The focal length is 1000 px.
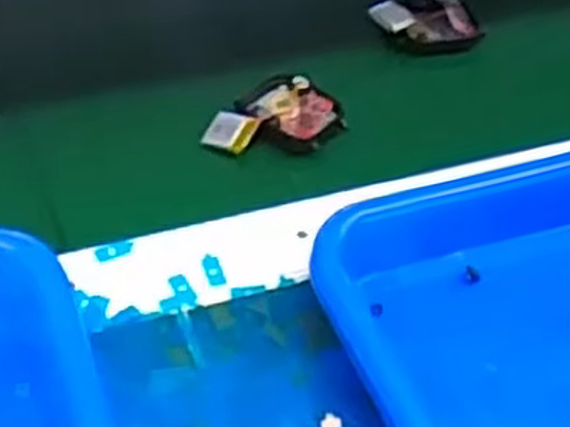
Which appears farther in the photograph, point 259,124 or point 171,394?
point 259,124

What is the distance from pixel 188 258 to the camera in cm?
40.0

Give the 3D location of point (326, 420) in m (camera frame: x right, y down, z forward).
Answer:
(0.015, 0.073, 0.354)

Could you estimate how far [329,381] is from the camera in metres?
0.366

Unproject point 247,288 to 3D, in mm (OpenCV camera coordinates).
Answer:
(-15, 30, 394)

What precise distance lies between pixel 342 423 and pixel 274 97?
17.8 centimetres

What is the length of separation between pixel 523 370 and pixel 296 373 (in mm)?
83

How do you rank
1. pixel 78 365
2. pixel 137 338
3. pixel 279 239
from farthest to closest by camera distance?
1. pixel 279 239
2. pixel 137 338
3. pixel 78 365

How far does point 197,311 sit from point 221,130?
0.100 meters

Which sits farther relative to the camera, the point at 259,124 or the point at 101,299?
the point at 259,124

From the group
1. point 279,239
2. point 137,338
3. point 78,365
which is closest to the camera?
point 78,365

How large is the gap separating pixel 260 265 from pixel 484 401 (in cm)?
10.3

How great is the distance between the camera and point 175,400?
1.156ft

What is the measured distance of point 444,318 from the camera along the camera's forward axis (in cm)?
38.0

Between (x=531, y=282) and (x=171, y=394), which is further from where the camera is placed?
(x=531, y=282)

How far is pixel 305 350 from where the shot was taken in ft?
1.236

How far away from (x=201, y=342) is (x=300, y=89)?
15.0 cm

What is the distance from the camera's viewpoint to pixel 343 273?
0.365m

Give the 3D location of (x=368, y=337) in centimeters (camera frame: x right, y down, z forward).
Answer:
(2.9, 4.3, 34.9)

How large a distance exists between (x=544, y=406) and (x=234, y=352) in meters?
0.114

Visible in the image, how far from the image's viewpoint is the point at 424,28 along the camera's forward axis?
51.7cm

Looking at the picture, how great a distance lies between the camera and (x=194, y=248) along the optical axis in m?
0.404

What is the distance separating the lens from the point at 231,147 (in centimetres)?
44.5
